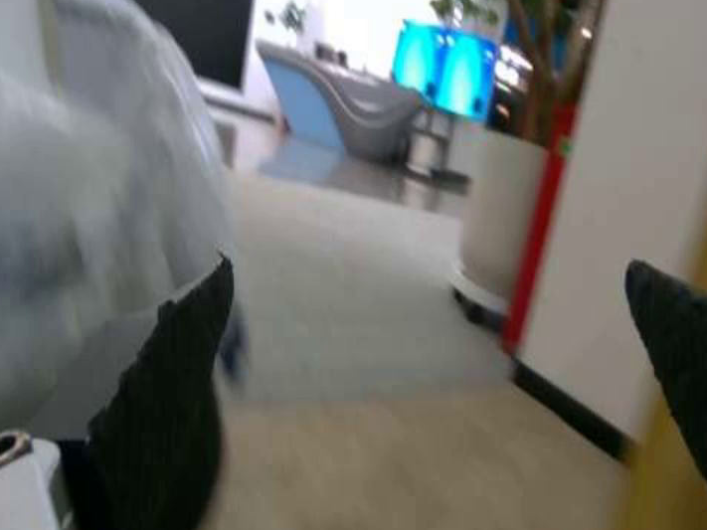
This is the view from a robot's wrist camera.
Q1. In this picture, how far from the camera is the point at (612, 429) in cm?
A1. 102.2 cm

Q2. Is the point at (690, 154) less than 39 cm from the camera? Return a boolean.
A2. false

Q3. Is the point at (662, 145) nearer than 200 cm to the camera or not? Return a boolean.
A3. true

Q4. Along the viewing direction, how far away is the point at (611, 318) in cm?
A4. 105.1 cm

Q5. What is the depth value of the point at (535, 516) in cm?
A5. 72.0 cm

